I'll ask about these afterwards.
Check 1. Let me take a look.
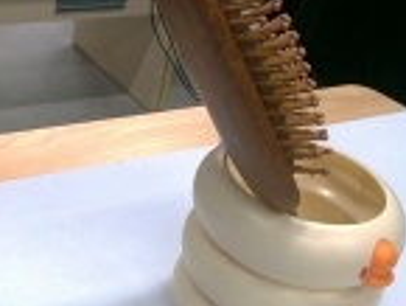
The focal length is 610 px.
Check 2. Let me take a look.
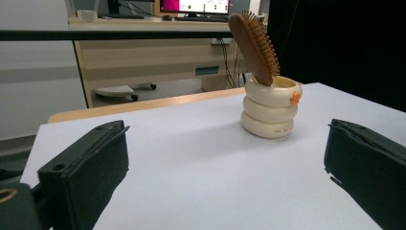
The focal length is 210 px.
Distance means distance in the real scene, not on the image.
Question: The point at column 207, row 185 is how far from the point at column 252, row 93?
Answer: 181 millimeters

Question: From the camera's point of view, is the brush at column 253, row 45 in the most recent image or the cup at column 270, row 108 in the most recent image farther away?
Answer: the cup

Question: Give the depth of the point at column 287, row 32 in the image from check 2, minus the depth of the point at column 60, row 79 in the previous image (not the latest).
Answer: -521 millimeters

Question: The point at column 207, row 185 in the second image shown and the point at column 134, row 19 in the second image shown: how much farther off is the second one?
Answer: 1161 millimeters

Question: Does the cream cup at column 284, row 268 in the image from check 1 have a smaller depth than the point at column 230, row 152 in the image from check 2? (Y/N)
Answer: Y

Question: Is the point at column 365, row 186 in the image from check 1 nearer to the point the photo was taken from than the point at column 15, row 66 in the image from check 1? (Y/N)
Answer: Y

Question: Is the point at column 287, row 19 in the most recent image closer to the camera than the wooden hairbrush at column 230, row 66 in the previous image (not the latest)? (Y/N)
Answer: N

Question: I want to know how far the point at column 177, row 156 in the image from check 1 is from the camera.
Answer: 509 millimeters

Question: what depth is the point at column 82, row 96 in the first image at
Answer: 1898 millimeters

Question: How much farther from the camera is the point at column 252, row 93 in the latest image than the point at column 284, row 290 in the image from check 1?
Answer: 71 millimeters

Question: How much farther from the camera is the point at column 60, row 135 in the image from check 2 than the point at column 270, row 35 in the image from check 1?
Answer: 127 millimeters

